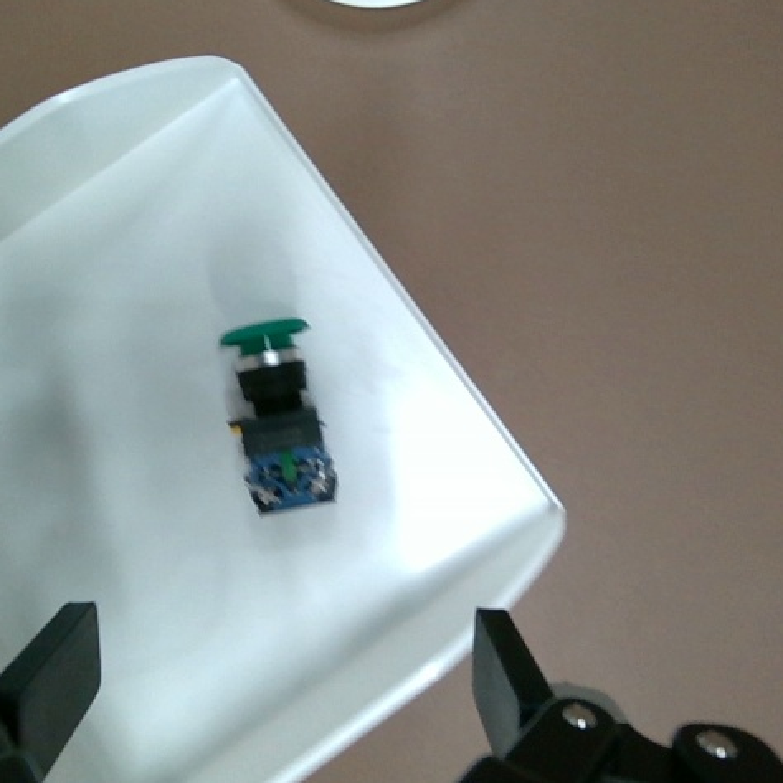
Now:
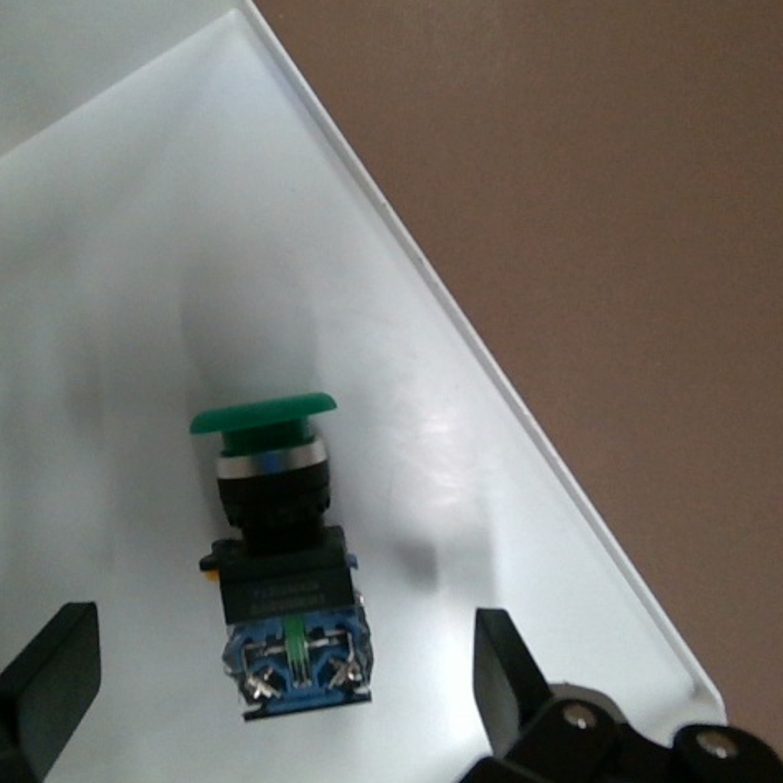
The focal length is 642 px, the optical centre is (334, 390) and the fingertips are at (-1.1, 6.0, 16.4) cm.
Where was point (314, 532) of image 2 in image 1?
[297, 401]
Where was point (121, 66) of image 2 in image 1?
[156, 123]
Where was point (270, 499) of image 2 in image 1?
[268, 381]
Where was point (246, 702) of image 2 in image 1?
[259, 507]
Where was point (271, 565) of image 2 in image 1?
[271, 421]
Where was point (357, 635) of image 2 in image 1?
[326, 462]
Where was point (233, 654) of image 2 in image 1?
[250, 476]
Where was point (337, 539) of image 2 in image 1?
[312, 407]
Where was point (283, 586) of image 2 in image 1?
[279, 433]
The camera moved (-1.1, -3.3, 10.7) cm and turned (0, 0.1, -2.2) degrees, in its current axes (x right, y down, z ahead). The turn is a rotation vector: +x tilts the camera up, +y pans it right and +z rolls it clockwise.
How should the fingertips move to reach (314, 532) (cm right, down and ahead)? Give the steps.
Match in image 1: (297, 401)
Lens distortion: small
Without the rotation = (297, 401) rotated by (0, -0.1, 2.2) degrees = (295, 400)
Shift in y = 400 - 532 = -132 px
Pixels from centre = 400 - 390 = 10 px
Depth = (focal length × move down - pixels from centre × move ahead) / shift = (642 × (-3.3) - 10 × 10.7) / (-132) = (-2118.6 - 107) / (-132) = -2225.6 / (-132) = 16.9 cm
Right of the camera = (x - centre x) × depth / focal length = (314 - 334) × 16.9 / 642 = -0.5 cm
Down from the camera = (y - centre y) × depth / focal length = (532 - 390) × 16.9 / 642 = 3.7 cm
Offset = (right, down, depth) - fingertips = (-0.5, 3.7, 16.9) - (-1.1, 6.0, 16.4) = (0.6, -2.3, 0.5) cm
Between the fingers? no
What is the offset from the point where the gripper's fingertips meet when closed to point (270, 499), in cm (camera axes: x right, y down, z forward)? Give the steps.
Match in image 1: (268, 381)
Lens distortion: small
Without the rotation = (268, 381) rotated by (0, -0.1, 2.2) degrees = (267, 378)
Shift in y = 378 - 499 = -121 px
Pixels from centre = 378 - 390 = -12 px
Depth = (focal length × move down - pixels from centre × move ahead) / shift = (642 × (-3.3) - (-12) × 10.7) / (-121) = (-2118.6 - (-128.4)) / (-121) = -1990.2 / (-121) = 16.4 cm
Right of the camera = (x - centre x) × depth / focal length = (270 - 334) × 16.4 / 642 = -1.6 cm
Down from the camera = (y - centre y) × depth / focal length = (499 - 390) × 16.4 / 642 = 2.8 cm
Offset = (right, down, depth) - fingertips = (-1.6, 2.8, 16.4) - (-1.1, 6.0, 16.4) = (-0.5, -3.2, 0.0) cm
Between the fingers? no
